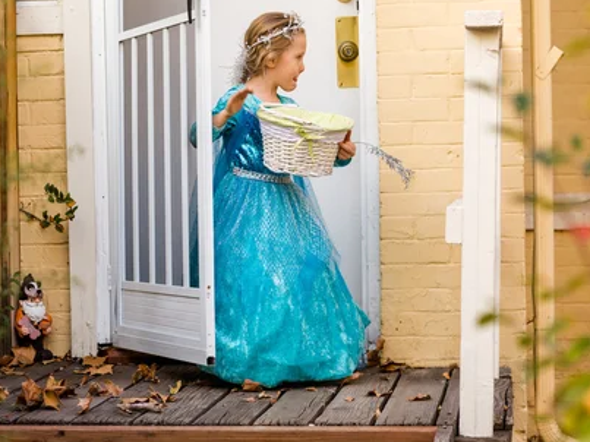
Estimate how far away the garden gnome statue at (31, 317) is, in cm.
556.2
